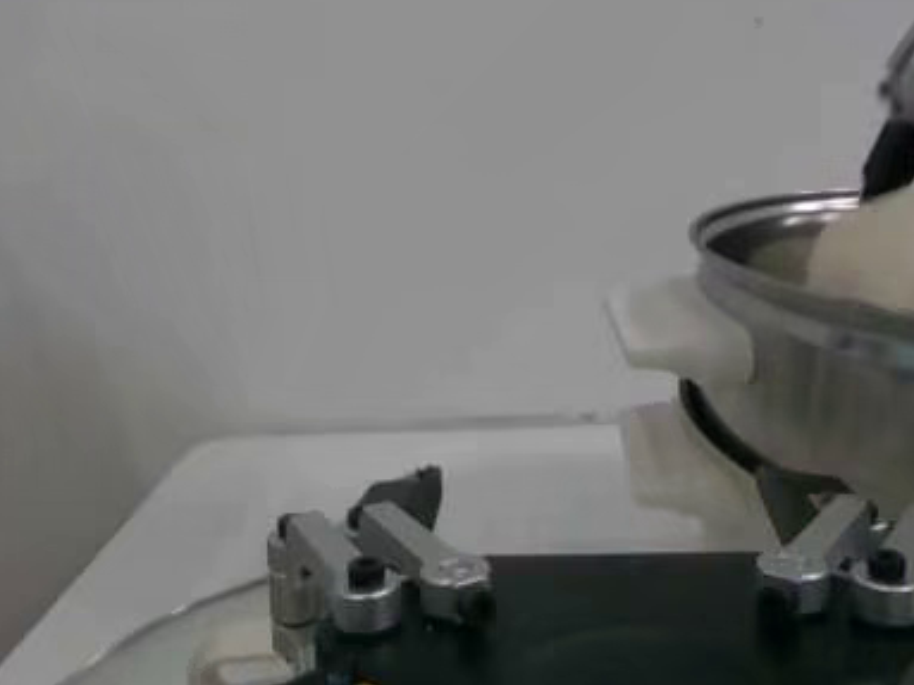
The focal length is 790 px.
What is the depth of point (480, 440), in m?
0.643
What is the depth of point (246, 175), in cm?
60.7
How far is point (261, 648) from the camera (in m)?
0.313
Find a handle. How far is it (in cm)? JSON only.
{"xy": [683, 340], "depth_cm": 28.5}
